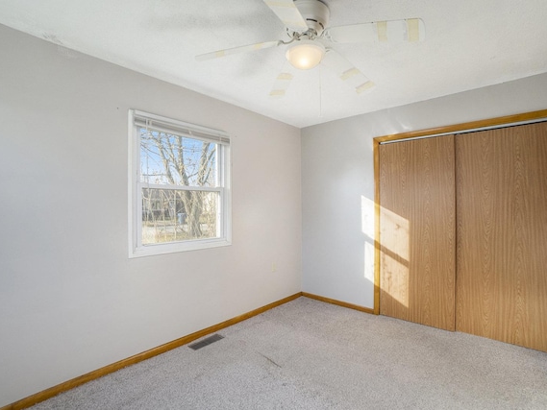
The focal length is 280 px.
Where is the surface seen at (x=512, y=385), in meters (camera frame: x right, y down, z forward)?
(1.70, 1.28, 1.92)

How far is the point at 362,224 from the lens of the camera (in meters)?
3.38

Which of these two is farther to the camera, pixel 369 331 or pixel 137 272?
pixel 369 331

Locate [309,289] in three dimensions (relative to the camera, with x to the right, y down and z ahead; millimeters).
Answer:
(512, 1205, 3916)

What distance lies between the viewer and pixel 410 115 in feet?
9.86

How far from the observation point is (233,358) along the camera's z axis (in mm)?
2340

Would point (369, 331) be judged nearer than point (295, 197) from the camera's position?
Yes

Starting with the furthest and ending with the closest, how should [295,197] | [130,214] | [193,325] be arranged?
1. [295,197]
2. [193,325]
3. [130,214]

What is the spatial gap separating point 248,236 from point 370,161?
172 centimetres

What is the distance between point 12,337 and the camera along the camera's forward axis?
1768mm

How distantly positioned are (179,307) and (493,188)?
314cm

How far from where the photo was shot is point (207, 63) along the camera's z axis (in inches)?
87.7

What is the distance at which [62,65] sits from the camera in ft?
6.48

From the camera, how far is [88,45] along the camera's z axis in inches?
78.2

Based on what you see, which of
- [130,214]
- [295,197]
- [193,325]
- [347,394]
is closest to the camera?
[347,394]

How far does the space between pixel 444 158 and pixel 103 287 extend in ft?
10.9

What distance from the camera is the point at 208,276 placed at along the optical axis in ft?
9.25

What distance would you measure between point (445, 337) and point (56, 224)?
344 centimetres

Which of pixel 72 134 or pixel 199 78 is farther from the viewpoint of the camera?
pixel 199 78

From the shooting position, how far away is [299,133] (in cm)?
399

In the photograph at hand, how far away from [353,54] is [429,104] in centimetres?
134

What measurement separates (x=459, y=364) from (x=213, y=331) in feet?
7.21

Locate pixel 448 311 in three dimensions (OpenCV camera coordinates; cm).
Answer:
(180, 109, 279)
